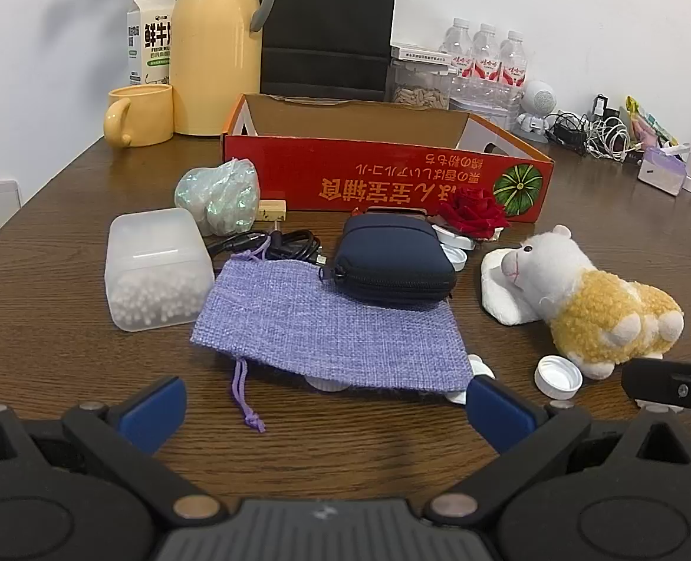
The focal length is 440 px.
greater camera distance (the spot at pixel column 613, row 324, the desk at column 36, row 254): desk at column 36, row 254
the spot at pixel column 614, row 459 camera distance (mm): 69
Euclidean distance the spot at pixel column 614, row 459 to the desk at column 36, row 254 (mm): 387
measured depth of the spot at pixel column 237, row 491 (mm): 170
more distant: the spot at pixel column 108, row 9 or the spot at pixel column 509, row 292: spot at pixel column 108, row 9
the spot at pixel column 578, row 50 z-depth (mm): 815
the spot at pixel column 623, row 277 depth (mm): 371
